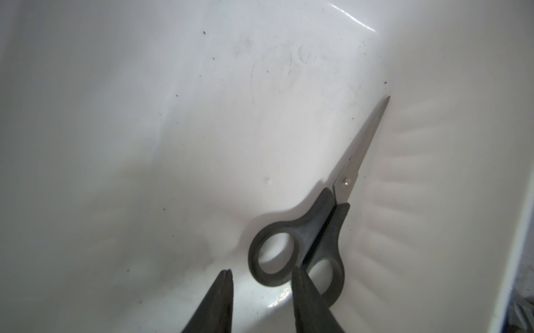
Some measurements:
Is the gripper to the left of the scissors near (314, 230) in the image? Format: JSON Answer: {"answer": true}
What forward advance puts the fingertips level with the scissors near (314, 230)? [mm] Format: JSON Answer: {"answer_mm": 25}
